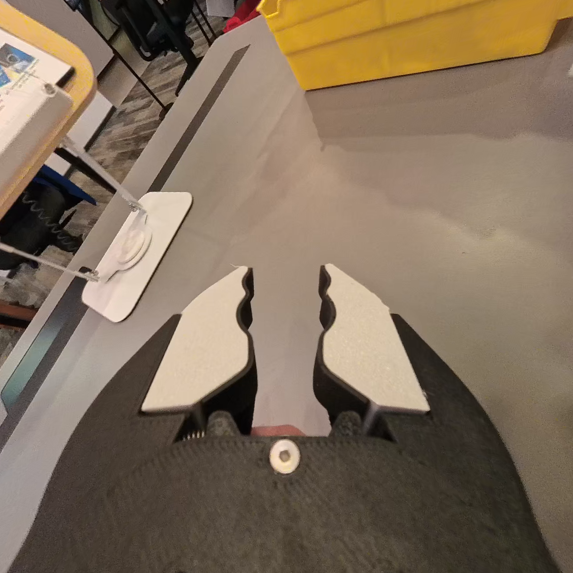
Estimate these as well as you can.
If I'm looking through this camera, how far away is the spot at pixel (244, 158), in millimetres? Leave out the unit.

365

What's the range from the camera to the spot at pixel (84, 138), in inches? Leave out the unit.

140.3

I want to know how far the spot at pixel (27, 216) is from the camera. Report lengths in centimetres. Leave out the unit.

128.7

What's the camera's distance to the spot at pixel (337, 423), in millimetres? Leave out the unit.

57

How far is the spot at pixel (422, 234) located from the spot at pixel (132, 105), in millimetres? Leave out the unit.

4841

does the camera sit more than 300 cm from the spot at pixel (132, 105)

Yes.

